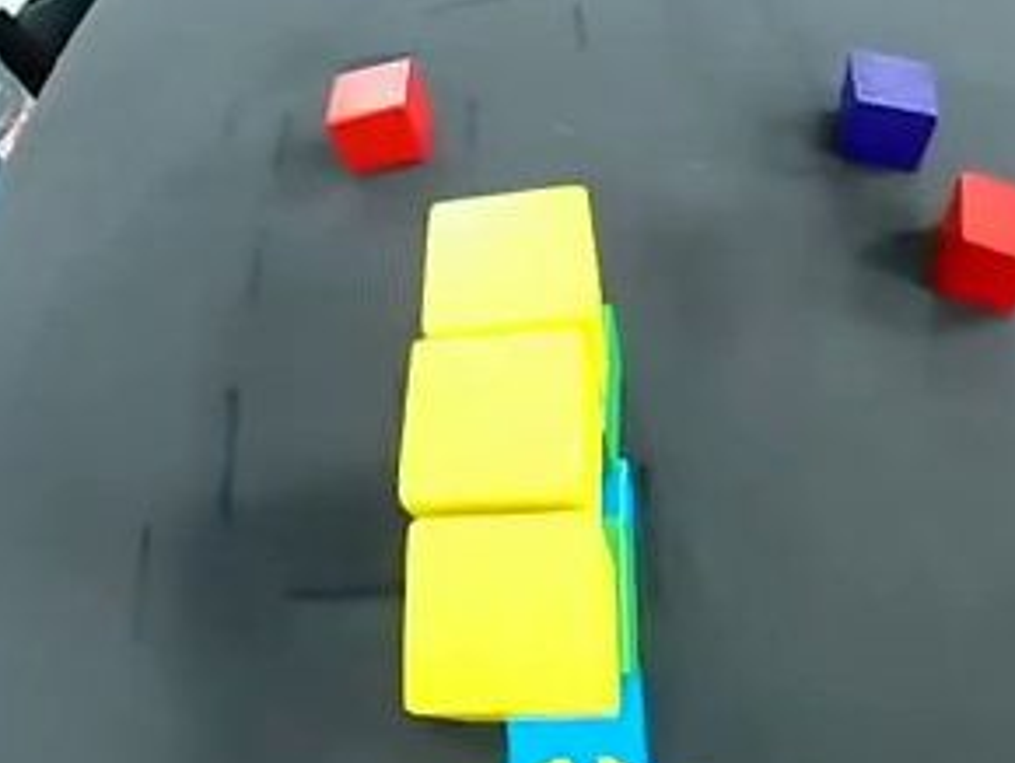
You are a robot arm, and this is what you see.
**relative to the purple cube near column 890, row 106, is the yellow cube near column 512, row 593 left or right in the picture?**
Left

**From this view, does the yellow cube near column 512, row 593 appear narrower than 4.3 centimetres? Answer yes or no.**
Yes

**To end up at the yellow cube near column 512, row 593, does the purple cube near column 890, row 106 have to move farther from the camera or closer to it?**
Closer

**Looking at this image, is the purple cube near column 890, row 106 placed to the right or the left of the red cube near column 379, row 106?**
Right

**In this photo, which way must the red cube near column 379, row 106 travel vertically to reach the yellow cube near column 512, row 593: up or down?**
Down

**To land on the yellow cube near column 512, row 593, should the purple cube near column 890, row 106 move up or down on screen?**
Down

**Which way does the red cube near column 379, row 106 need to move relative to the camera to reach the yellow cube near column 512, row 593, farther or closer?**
Closer

